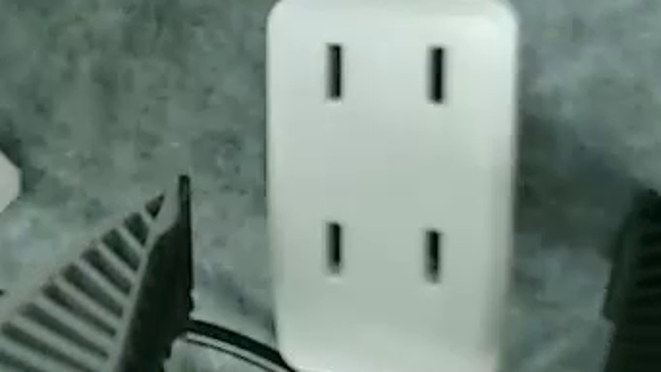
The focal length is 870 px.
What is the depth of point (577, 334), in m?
0.12
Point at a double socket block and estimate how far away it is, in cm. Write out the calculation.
Pixel: (392, 178)
Endpoints: (266, 205), (513, 205)
Size in pixels = 513 - 266 = 247 px
Physical size: about 3.1 cm
Depth = focal length * physical size / size in pixels = 870 * 3.1 / 247 = 10.9 cm
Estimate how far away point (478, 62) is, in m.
0.10
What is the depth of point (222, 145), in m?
0.13
